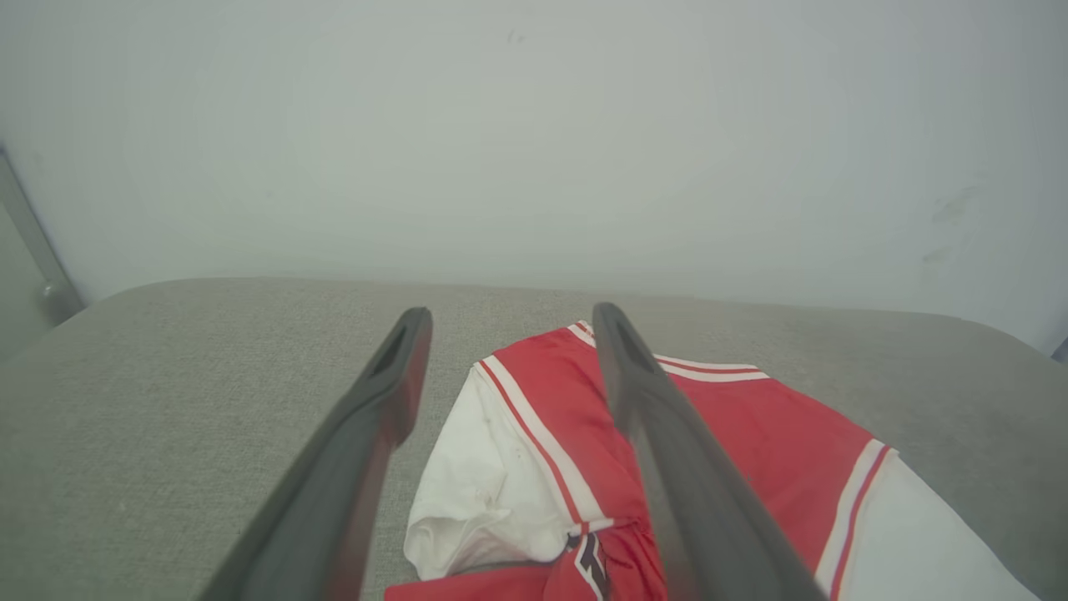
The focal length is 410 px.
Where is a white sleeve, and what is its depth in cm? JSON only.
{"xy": [484, 518], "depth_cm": 21.4}
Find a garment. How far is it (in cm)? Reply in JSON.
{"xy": [528, 495], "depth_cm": 22.8}
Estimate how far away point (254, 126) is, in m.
0.498
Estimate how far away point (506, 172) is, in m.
0.549
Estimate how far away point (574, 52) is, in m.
0.488
